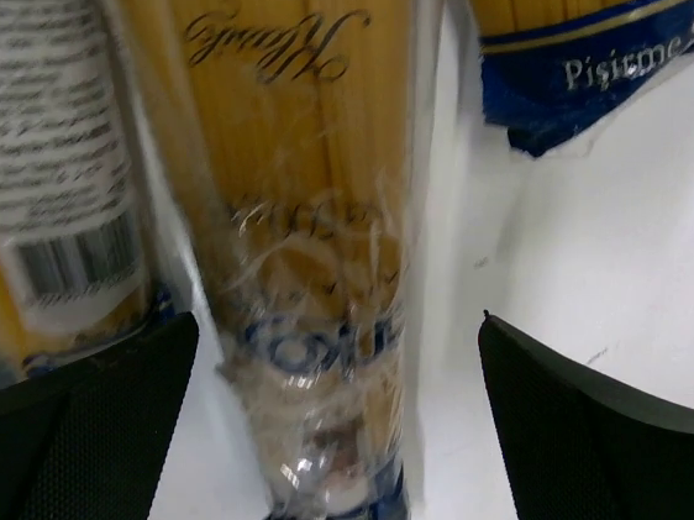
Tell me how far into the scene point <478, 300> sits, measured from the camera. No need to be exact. 0.17 metres
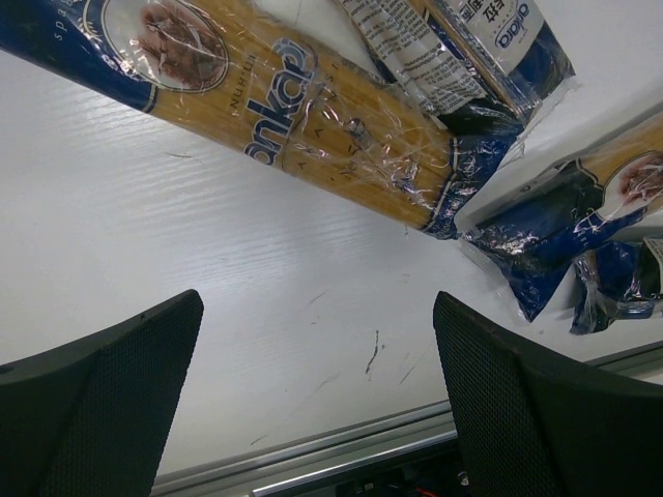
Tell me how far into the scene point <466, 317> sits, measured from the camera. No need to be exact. 0.11 metres
